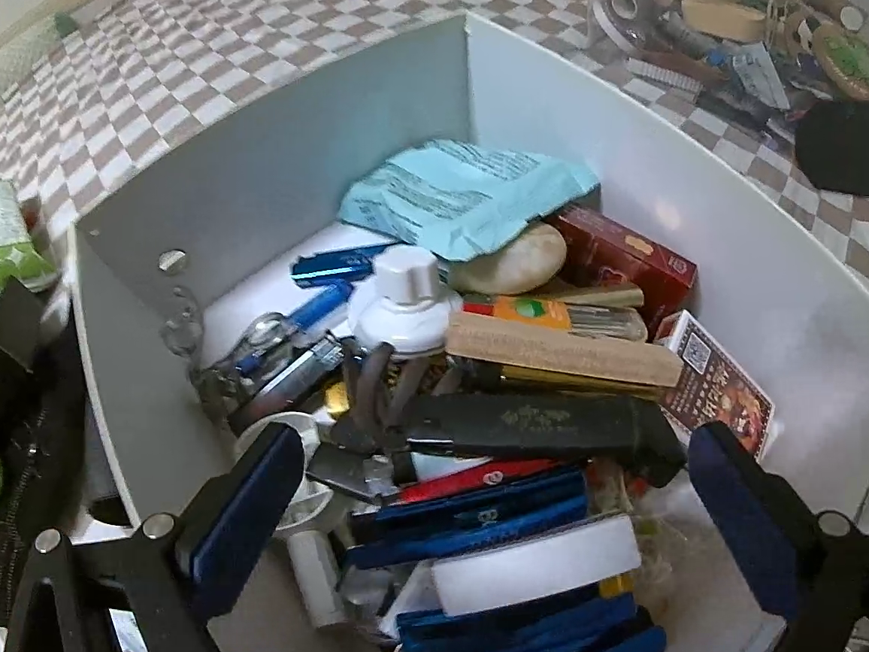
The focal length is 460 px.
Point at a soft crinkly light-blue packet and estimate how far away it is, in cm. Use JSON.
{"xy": [459, 196], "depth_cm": 23.1}
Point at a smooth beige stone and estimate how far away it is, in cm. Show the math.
Pixel: (512, 264)
Endpoints: (461, 292), (565, 241)
Size in the image = √((565 − 461)² + (292 − 241)²) = 116 px
Real size ≈ 5.4 cm
Depth = focal length × real size / size in the image = 460 × 5.4 / 116 = 21.4 cm
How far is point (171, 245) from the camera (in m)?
0.217
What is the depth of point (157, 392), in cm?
16.8
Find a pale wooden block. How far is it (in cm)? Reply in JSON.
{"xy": [564, 355], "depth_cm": 17.4}
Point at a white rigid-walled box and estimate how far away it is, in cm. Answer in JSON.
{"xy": [760, 260], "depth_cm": 18.9}
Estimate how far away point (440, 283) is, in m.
0.210
